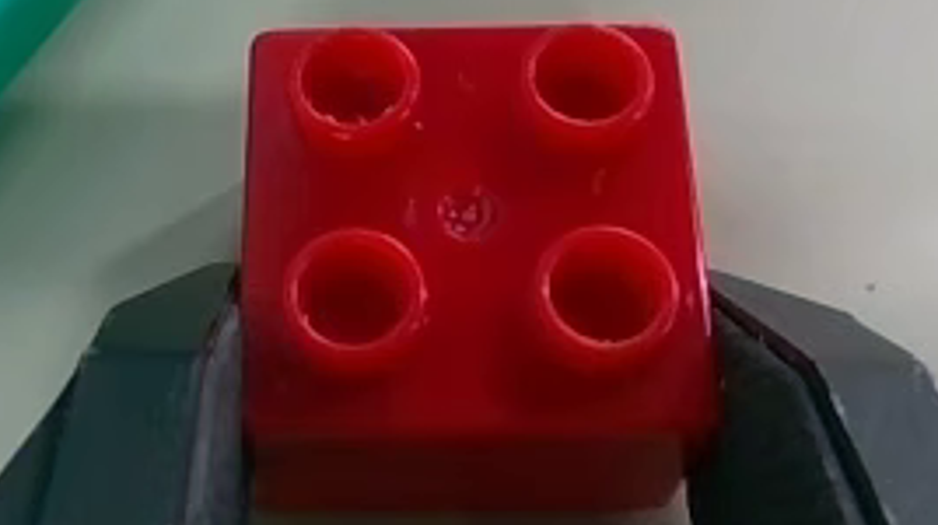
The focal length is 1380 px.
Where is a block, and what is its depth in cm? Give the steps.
Position in the image: (474, 232)
Edges: (474, 31), (481, 510)
Apparent size = √((481 - 474)² + (510 - 31)²) = 479 px
Physical size ≈ 3.2 cm
Distance = focal length × physical size / apparent size = 1380 × 3.2 / 479 = 9.2 cm
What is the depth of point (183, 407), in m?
0.07
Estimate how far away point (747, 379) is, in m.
0.08
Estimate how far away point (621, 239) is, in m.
0.08
